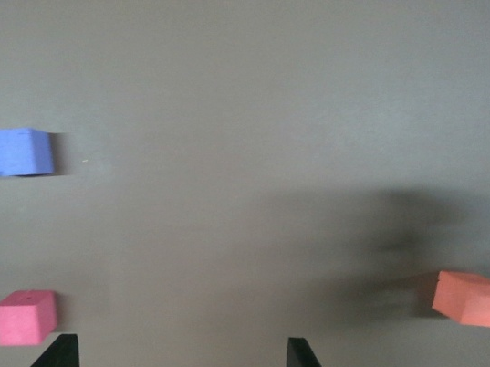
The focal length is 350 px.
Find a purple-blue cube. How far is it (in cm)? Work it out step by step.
Position in the image: (17, 152)
Endpoints: (16, 129), (19, 175)
Size in pixels = √((19 - 16)² + (175 - 129)²) = 46 px
True size ≈ 5.8 cm
Distance = focal length × true size / size in pixels = 350 × 5.8 / 46 = 44.1 cm
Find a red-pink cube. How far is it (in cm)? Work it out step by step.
Position in the image: (25, 317)
Endpoints: (25, 290), (25, 345)
Size in pixels = 345 - 290 = 55 px
True size ≈ 8.1 cm
Distance = focal length × true size / size in pixels = 350 × 8.1 / 55 = 51.5 cm
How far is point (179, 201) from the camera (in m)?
0.529
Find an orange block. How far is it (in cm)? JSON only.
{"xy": [464, 298], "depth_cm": 50.5}
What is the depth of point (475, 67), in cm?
50.8
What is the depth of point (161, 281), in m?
0.549
